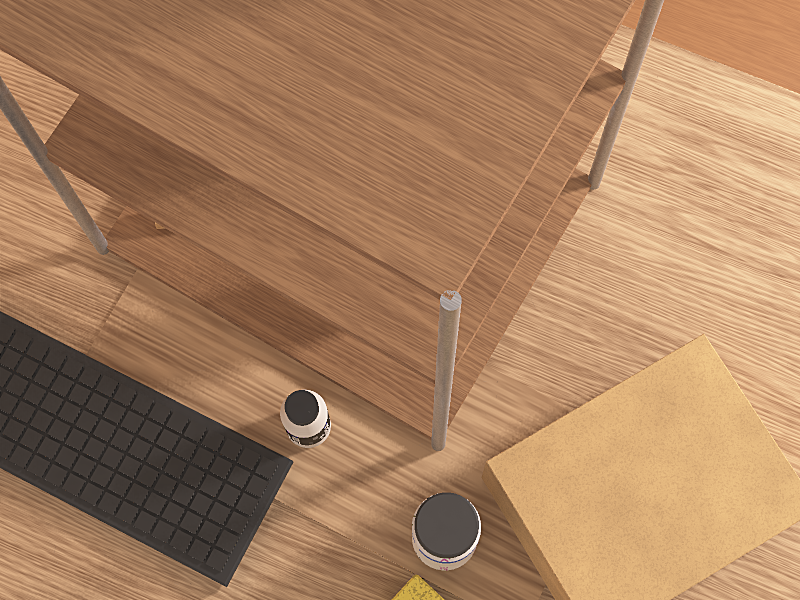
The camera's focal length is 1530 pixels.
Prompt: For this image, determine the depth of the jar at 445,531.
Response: 1.32m

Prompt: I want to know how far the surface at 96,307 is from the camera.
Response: 1.48m

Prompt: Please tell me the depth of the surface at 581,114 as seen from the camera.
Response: 1.24m

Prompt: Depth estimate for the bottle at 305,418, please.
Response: 1.36m

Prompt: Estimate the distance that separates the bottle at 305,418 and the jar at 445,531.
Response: 0.16m

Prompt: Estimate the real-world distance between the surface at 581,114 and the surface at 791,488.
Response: 0.38m

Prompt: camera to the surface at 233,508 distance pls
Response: 1.41m

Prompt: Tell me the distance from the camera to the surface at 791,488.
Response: 1.33m

